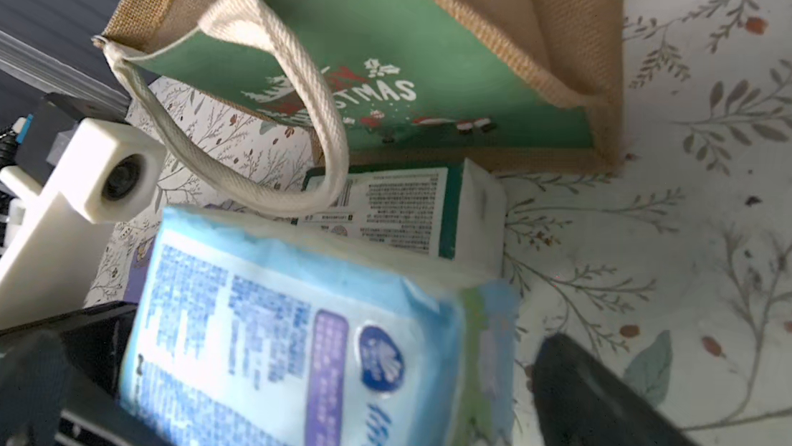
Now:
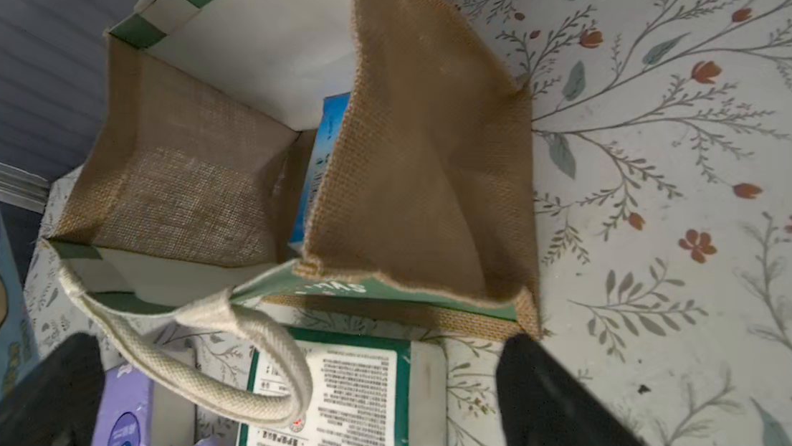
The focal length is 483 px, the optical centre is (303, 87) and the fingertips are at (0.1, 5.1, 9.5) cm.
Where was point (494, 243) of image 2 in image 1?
[568, 57]
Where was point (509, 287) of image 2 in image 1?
[584, 89]
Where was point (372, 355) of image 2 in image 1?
[421, 174]
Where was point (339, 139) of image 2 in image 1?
out of view
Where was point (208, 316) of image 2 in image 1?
[229, 4]
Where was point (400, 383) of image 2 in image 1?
[449, 196]
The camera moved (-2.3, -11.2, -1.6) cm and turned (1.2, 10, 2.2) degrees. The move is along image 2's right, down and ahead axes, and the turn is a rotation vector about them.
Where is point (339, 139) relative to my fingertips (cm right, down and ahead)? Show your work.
Same point in image 1: out of view, so can't triangulate
Depth by eye ≈ 18.8 cm
Right of the camera = (x − centre x) × depth / focal length = (339 − 303) × 18.8 / 483 = 1.4 cm
Down from the camera = (y − centre y) × depth / focal length = (139 − 87) × 18.8 / 483 = 2.0 cm
Offset = (right, down, depth) − fingertips = (1.4, 2.0, 18.8) − (0.1, 5.1, 9.5) = (1.3, -3.1, 9.3) cm
Would closing now pinch that exact spot? no
